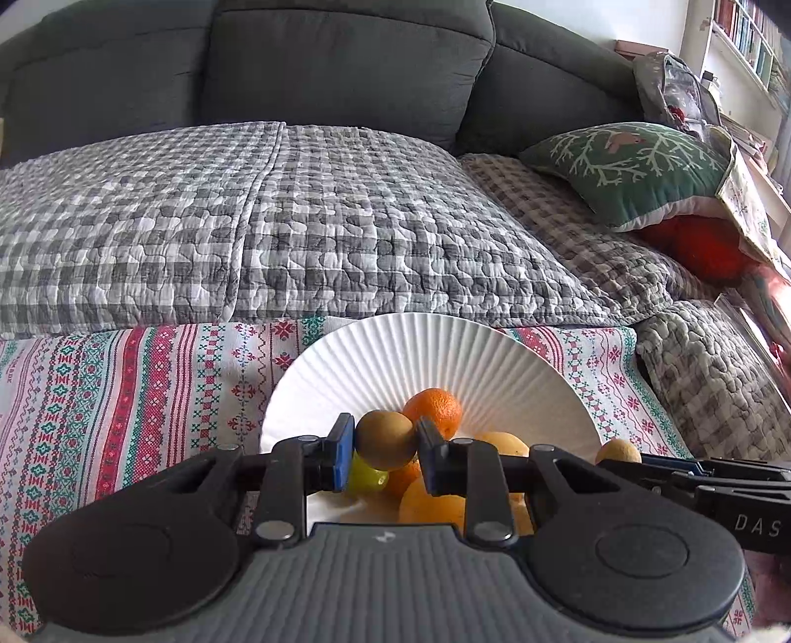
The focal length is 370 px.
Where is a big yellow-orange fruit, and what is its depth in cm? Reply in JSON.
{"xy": [438, 405], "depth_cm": 21.3}
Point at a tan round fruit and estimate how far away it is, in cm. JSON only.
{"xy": [385, 438], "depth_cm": 13.3}
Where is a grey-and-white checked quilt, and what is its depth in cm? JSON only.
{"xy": [251, 222], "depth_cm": 29.9}
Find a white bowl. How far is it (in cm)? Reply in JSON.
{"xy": [374, 362], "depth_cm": 24.8}
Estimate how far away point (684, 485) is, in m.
0.104
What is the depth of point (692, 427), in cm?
27.2
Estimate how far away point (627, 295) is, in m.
0.352
